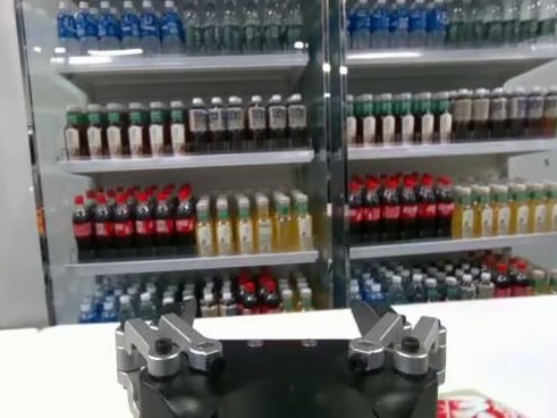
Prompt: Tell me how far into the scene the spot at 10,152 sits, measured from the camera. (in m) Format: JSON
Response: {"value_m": 1.73}

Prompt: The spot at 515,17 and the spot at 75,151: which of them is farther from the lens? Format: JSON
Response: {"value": "spot at 515,17"}

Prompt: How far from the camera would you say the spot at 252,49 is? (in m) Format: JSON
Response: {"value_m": 1.33}

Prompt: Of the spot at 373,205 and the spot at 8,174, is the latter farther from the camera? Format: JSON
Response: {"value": true}

